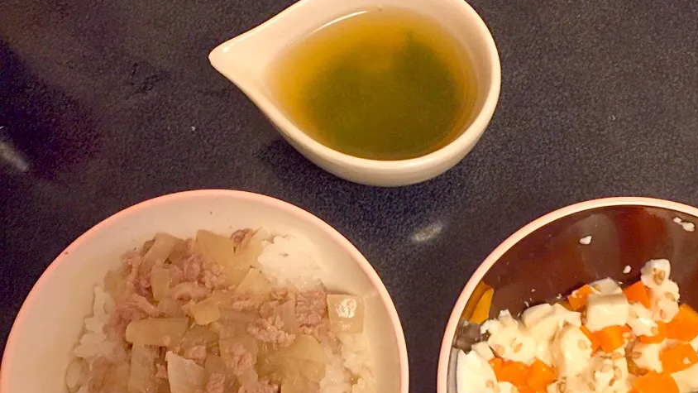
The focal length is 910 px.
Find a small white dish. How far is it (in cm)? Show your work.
Location: (343, 4)
Edge pixels: (210, 55), (499, 80)
Size in the image = sqrt((499 - 210)^2 + (80 - 55)^2) = 290 px
Real size ≈ 10.2 cm
Depth = focal length * real size / size in the image = 910 * 10.2 / 290 = 32.0 cm
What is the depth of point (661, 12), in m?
0.38
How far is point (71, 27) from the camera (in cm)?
38.8
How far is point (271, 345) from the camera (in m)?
0.31
